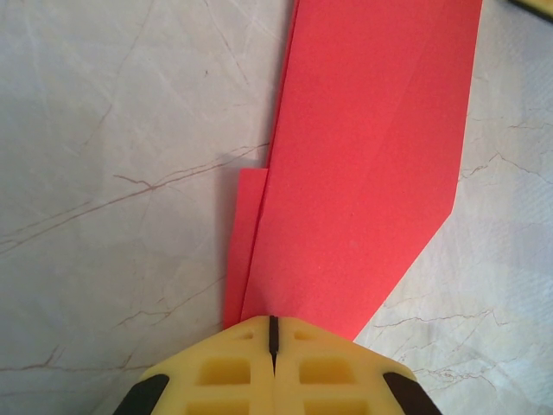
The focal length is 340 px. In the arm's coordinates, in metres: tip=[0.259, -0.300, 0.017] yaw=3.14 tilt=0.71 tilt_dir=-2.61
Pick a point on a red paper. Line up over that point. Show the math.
Red paper: at (252, 177)
Spot straight below the gripper: (265, 331)
Offset right in the image ~ -0.005 m
Offset up in the image ~ 0.043 m
Image right, in the arm's axes = (cos(yaw), sin(yaw)) = (cos(3.14), sin(3.14)) = (-1.000, 0.002)
Image up, in the arm's axes = (-sin(yaw), cos(yaw)) = (-0.002, -1.000)
Move = offset right * image right + offset up * image up = -0.005 * (-1.000, 0.002) + 0.043 * (-0.002, -1.000) = (0.005, -0.043) m
Goal = tip + move = (0.259, -0.300) + (0.005, -0.043) = (0.264, -0.343) m
Length of the move = sqrt(0.005**2 + (-0.043)**2) = 0.043 m
Lined up before the move (within 0.02 m)? 0.043 >= 0.02, so no
